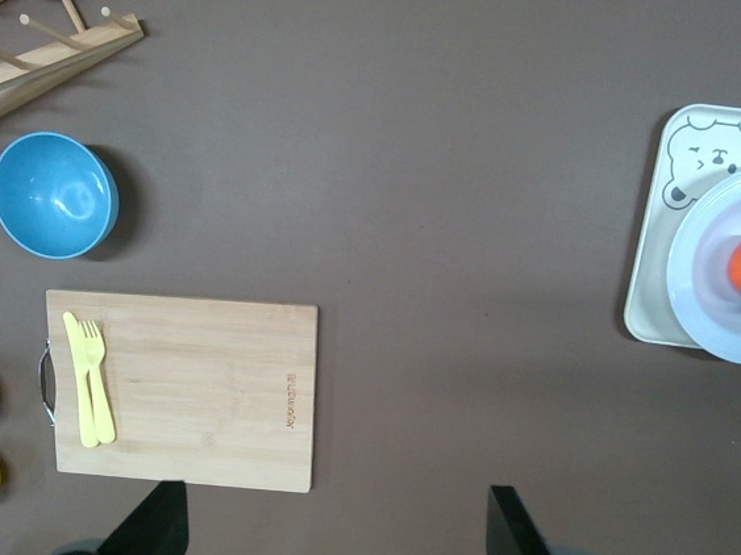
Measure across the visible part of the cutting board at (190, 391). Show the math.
True size ≈ 32.7 cm
Opposite edges: (55, 383), (314, 399)
Size in the image = √((314 − 55)² + (399 − 383)²) = 259 px
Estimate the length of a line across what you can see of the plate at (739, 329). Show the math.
True size ≈ 20.4 cm
Opposite edges: (726, 179), (726, 359)
Size in the image = 359 − 179 = 180 px
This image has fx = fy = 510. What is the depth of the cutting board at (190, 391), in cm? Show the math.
Depth = focal length × true size ÷ size in the image = 510 × 32.7 ÷ 259 = 64.4 cm
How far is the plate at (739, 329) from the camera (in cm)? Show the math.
Depth = focal length × true size ÷ size in the image = 510 × 20.4 ÷ 180 = 57.8 cm
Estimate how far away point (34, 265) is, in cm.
61.8
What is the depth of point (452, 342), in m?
0.613
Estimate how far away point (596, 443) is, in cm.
62.6
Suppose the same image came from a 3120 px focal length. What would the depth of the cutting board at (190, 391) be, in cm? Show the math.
Depth = focal length × true size ÷ size in the image = 3120 × 32.7 ÷ 259 = 393.9 cm
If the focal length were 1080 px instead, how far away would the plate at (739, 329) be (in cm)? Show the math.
Depth = focal length × true size ÷ size in the image = 1080 × 20.4 ÷ 180 = 122.4 cm
